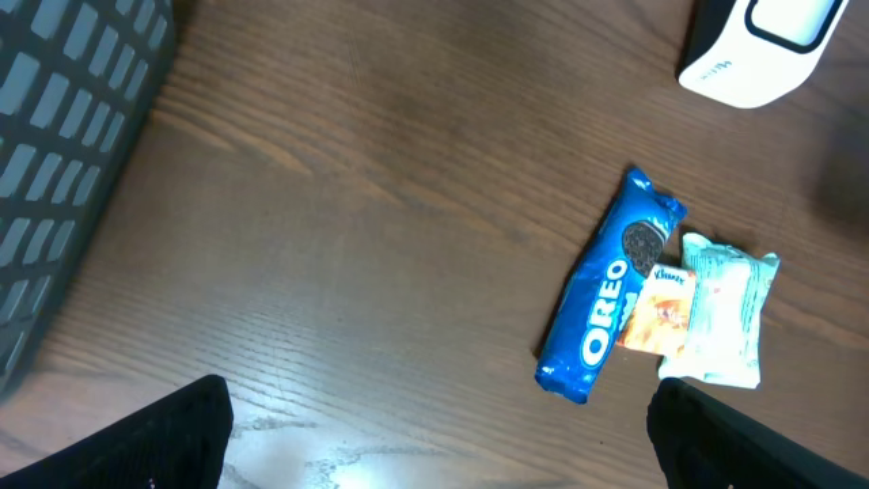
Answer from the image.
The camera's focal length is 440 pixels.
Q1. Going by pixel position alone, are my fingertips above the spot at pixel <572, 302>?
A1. Nope.

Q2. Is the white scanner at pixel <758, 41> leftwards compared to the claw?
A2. Nope

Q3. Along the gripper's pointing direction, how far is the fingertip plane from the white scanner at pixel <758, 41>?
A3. Close to 305 mm.

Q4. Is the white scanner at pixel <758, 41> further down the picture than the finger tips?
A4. Nope.

